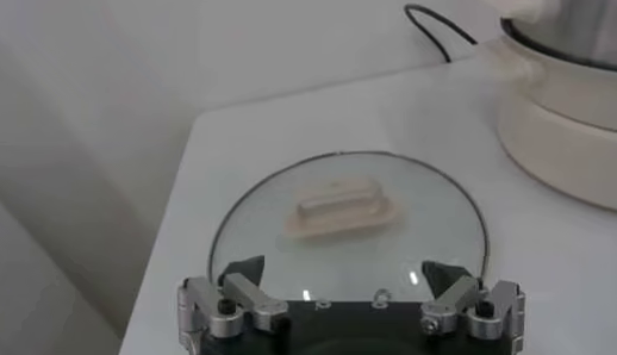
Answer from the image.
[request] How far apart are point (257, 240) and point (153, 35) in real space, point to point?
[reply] ~391 mm.
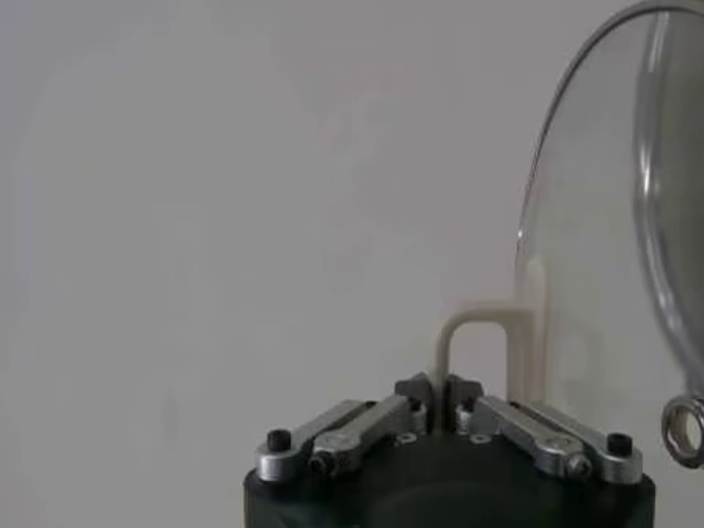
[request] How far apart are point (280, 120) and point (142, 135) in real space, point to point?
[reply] ~144 mm.
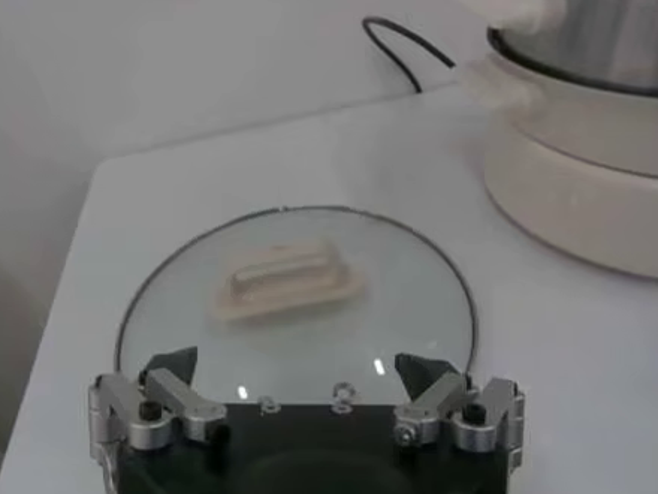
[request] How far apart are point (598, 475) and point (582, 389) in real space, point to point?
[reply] ~56 mm.
